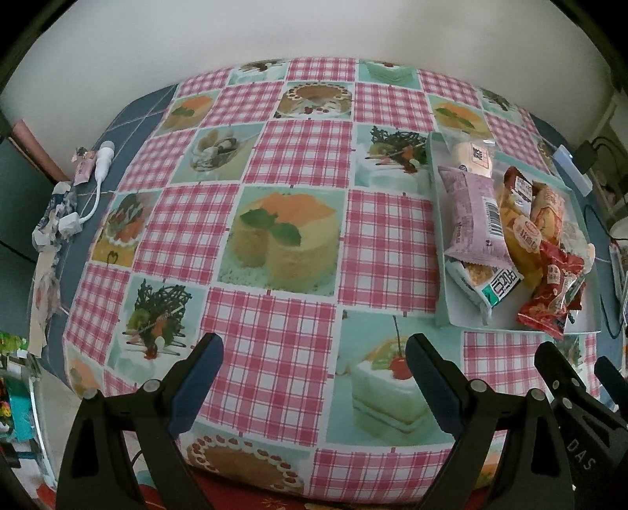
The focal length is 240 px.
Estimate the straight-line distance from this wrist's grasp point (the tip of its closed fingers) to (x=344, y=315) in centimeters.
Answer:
7.7

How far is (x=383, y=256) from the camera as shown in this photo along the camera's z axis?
21.7 centimetres

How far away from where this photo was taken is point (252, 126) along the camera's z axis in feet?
0.98

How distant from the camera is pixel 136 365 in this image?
0.19 meters

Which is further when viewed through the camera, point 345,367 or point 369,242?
point 369,242

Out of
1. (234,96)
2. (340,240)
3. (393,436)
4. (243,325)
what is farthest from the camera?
(234,96)

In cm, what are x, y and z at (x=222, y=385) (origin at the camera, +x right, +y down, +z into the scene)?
(-7.9, 10.1, 18.3)

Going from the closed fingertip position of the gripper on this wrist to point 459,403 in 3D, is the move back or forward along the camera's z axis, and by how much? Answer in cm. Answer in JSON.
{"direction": "back", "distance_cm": 7.1}

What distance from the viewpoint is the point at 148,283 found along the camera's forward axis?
0.23 metres

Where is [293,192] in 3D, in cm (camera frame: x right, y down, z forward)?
(-2.0, -8.2, 24.9)

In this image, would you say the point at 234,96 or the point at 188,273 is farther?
the point at 234,96

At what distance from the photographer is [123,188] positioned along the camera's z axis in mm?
290

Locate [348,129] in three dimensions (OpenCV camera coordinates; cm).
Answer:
(4.7, -18.6, 28.0)

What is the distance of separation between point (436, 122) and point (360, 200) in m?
0.21

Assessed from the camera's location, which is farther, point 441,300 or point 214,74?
point 214,74

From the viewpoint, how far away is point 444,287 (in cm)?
17.2

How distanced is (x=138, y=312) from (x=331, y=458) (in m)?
0.24

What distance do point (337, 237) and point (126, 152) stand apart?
17.98 inches

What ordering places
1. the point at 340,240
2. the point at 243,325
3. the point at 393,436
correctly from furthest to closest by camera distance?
1. the point at 340,240
2. the point at 243,325
3. the point at 393,436

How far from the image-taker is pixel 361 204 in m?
0.24

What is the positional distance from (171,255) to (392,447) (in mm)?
286

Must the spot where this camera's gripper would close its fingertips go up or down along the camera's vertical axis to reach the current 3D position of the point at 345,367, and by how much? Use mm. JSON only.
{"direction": "down", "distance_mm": 45}

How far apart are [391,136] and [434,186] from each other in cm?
11.0

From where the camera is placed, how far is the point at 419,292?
8.02 inches

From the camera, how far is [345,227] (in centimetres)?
23.0

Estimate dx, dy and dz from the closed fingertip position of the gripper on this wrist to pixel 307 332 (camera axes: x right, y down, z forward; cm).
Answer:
(-0.4, 1.8, 6.8)

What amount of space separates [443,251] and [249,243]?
0.18 metres
